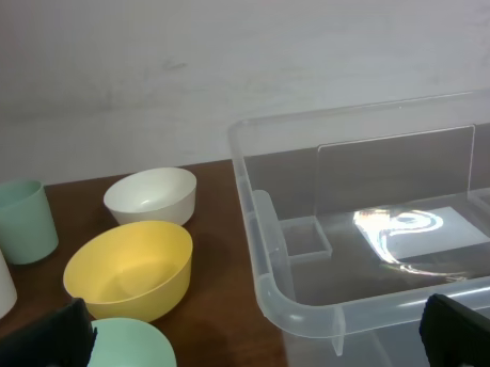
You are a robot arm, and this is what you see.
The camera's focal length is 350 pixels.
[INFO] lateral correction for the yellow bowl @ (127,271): left
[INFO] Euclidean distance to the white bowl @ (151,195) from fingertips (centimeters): 43.4
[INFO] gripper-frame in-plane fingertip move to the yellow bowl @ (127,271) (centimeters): left: 14.4; down: 16.8
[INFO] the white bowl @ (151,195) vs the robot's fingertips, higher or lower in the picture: higher
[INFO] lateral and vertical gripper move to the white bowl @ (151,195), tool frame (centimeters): left: 15.8; down: 15.1
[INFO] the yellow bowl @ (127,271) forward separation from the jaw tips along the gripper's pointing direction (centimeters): 22.6
